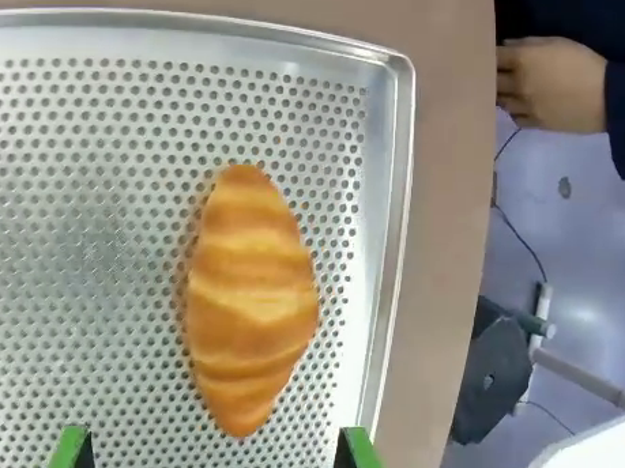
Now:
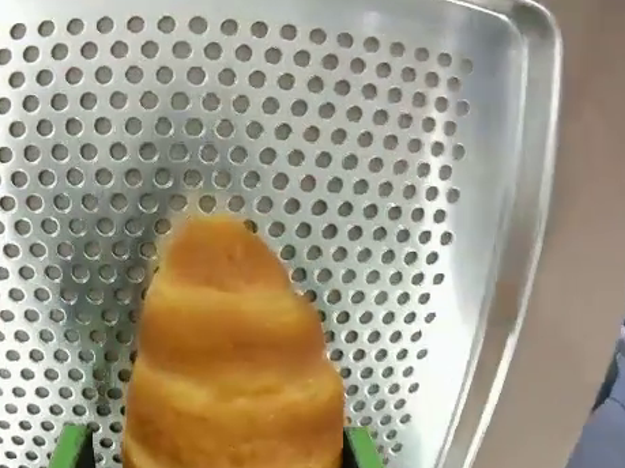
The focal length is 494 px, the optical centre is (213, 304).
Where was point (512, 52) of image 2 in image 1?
[388, 84]
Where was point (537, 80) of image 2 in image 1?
[401, 97]
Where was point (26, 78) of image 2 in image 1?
[139, 90]
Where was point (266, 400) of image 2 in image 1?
[276, 246]
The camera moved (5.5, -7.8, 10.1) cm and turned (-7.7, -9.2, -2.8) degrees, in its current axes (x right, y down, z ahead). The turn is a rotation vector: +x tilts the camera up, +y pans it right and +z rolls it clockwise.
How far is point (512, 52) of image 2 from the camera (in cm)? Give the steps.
Same point in image 1: (388, 84)
Lens distortion: too large to triangulate
Depth by eye ~ 12.1 cm
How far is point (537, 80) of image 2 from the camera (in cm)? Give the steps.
Same point in image 1: (401, 97)
Lens distortion: too large to triangulate
Depth by eye ~ 12.1 cm
